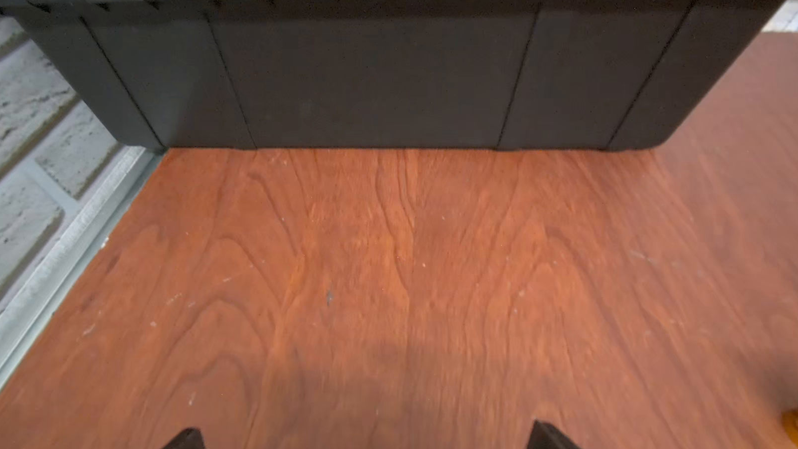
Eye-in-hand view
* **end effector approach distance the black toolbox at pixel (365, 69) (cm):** 15.8
